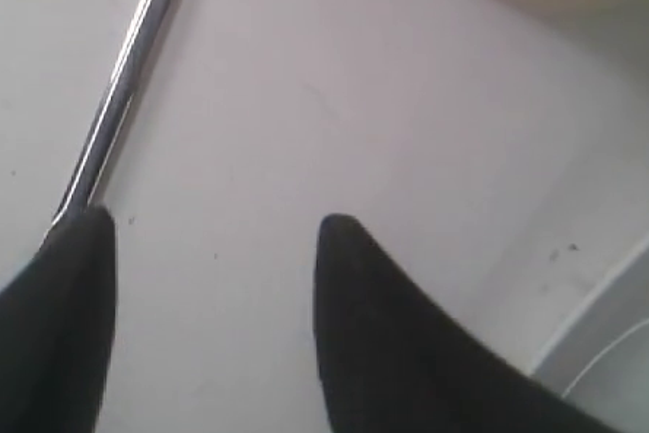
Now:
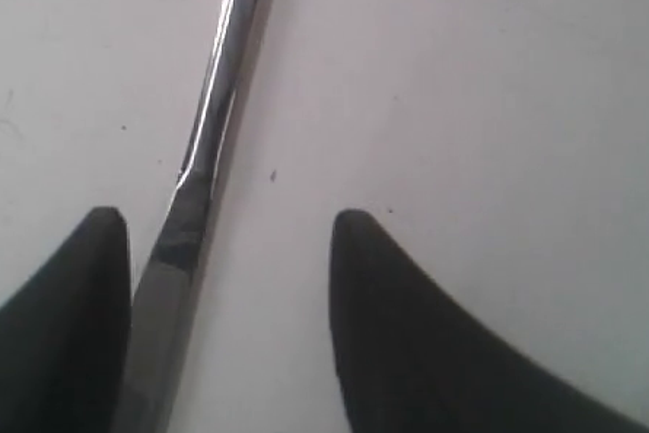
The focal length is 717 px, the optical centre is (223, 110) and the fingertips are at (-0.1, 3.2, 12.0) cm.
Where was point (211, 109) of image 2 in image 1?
[89, 165]
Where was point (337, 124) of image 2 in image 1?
[190, 185]
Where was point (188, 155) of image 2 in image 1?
[66, 198]
